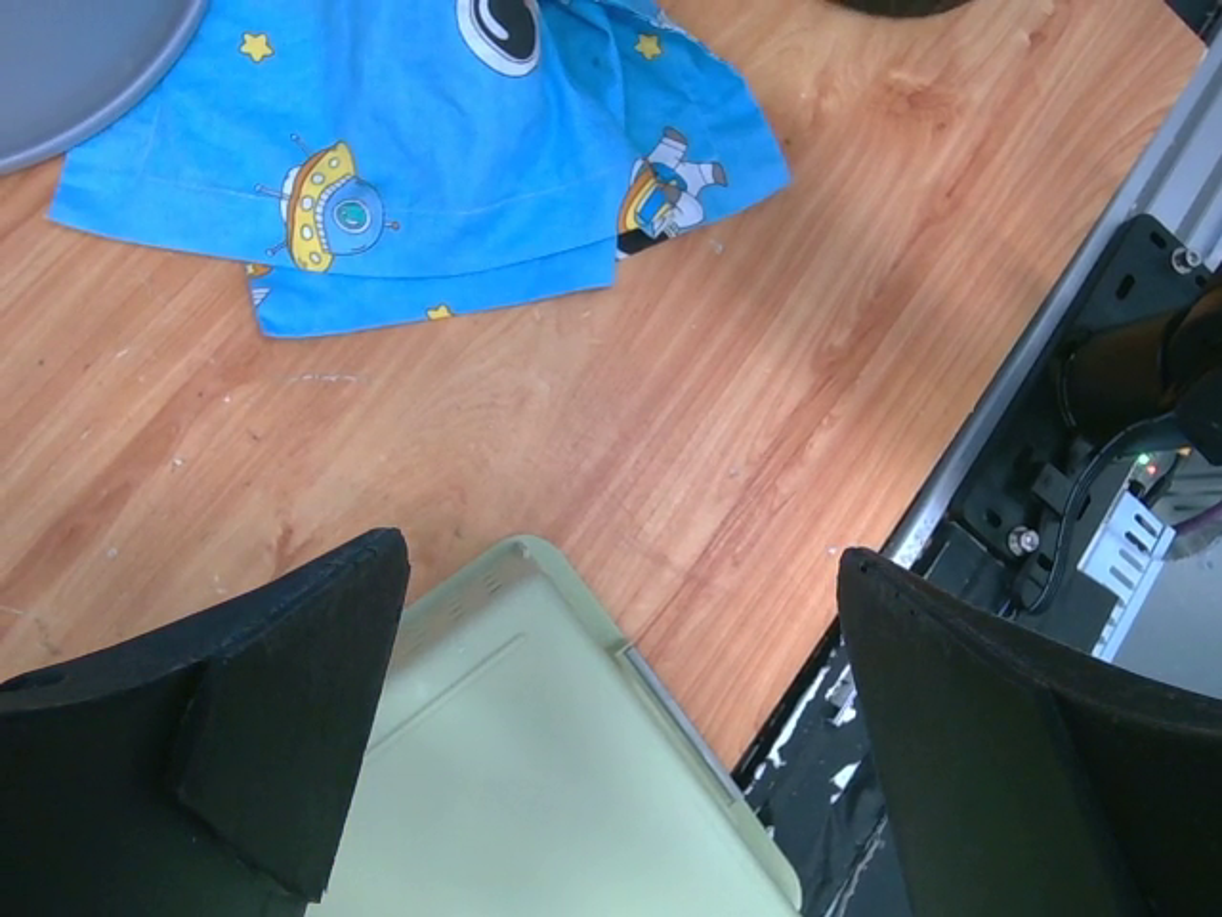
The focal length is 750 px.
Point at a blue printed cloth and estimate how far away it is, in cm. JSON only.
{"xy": [421, 153], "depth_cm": 28.7}
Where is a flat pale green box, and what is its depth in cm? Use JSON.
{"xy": [516, 784], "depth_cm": 21.9}
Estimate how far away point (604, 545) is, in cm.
31.5
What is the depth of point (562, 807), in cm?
22.2
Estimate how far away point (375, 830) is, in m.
0.209
